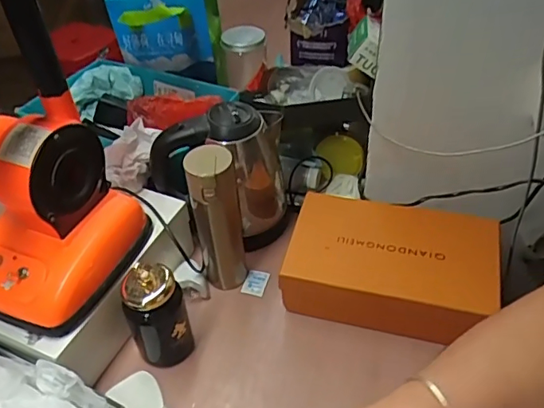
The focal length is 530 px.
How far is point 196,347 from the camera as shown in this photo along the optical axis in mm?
757

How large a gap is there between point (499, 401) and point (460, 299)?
1.045 ft

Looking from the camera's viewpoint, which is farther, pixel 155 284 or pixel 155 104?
pixel 155 104

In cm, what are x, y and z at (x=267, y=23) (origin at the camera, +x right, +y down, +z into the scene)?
(-2.1, -77.6, 226.5)

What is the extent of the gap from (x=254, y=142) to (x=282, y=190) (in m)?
0.179

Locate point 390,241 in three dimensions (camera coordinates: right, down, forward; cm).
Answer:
(17.0, 5.4, 75.9)

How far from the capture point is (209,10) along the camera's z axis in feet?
3.335

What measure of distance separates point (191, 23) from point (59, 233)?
1.730ft

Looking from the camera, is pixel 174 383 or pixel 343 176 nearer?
pixel 174 383

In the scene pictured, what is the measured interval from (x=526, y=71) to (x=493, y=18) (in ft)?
0.534

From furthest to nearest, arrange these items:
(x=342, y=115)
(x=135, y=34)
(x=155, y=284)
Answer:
(x=135, y=34), (x=342, y=115), (x=155, y=284)

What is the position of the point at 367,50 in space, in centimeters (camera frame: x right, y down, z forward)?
(19.0, -30.5, 105.2)

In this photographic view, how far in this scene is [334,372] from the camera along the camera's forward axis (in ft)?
2.410

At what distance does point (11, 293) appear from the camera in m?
0.652

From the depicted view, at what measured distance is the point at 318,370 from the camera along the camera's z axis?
73.6 centimetres

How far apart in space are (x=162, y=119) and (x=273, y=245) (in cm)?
28.6

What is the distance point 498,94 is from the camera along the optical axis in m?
0.749

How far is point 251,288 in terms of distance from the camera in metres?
0.829

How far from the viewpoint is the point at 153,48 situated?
1033mm

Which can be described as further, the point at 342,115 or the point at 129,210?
the point at 342,115

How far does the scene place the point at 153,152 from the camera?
2.636 ft

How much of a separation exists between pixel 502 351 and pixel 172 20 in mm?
809

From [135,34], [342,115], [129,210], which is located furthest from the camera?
[135,34]
